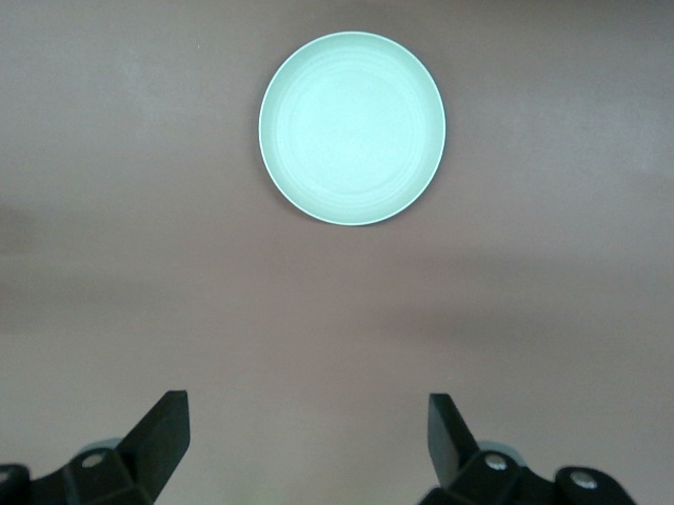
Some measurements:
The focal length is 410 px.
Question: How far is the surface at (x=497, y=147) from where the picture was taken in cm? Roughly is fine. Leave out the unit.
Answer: 52

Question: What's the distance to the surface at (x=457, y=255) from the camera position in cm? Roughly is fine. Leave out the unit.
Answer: 55

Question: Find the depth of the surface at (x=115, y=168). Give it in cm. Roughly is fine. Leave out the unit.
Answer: 52

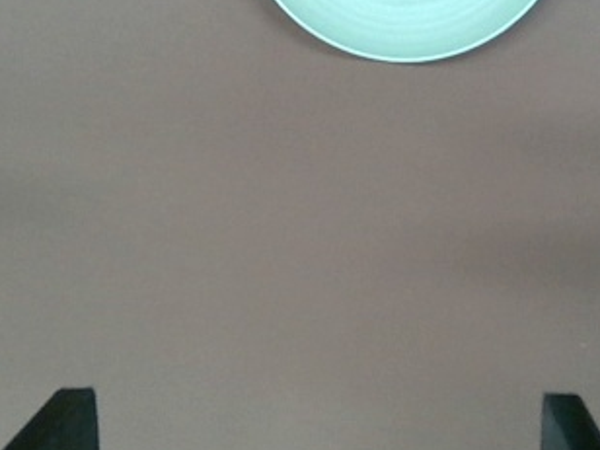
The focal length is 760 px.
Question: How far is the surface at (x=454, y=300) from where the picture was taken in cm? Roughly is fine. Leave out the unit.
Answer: 59

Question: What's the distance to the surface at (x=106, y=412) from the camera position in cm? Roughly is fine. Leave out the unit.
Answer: 65

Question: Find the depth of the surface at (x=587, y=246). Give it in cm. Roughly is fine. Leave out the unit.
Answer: 56

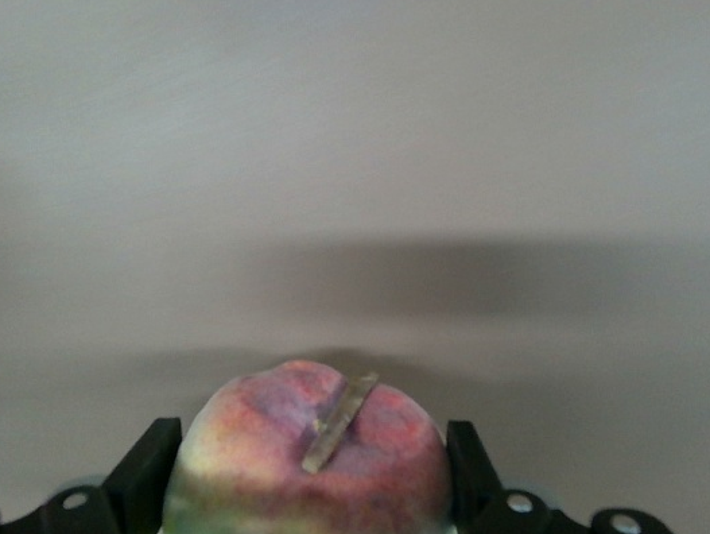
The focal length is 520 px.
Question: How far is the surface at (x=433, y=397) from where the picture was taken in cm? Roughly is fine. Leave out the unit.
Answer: 21

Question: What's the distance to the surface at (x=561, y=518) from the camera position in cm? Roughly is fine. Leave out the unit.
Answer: 11

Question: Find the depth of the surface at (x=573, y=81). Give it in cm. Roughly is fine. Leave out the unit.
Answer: 19

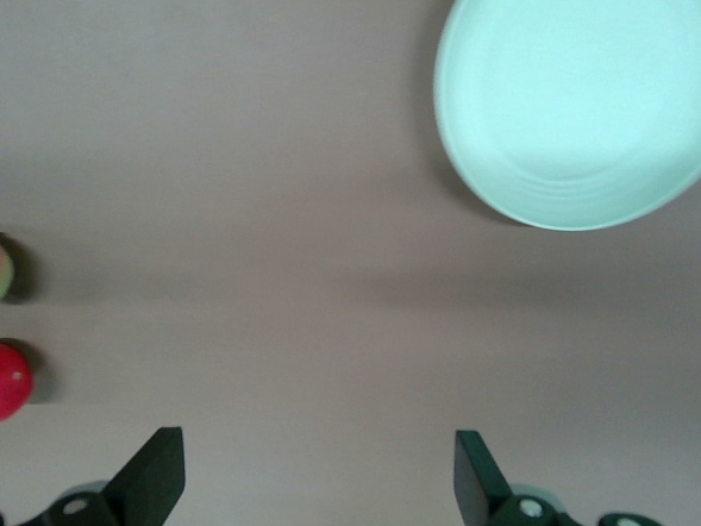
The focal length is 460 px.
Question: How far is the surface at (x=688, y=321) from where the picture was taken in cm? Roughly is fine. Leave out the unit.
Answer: 42

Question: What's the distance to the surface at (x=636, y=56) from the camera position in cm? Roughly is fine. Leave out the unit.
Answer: 34

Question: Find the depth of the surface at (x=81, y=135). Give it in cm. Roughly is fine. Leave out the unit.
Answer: 39

